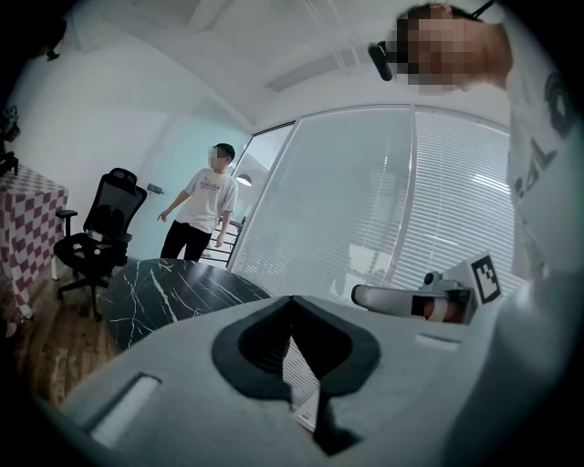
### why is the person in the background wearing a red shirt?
the shirt on the person in the background is actually white, not red.

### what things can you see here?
two people, an office chair, a dark marble-look table, a checkered cloth, window blinds, gripper jaws

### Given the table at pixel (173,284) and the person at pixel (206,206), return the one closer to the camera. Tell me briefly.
The table, by the look of it.

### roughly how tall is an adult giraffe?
an adult giraffe is usually around 4.5 to 5.5 metres tall.

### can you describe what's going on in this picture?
it's a fisheye view of a bright room with white walls, a wood floor and big glass panels with blinds. someone is very close to the camera on the right, and another person is standing or walking further back. dark gripper jaws sit at the bottom of the view.

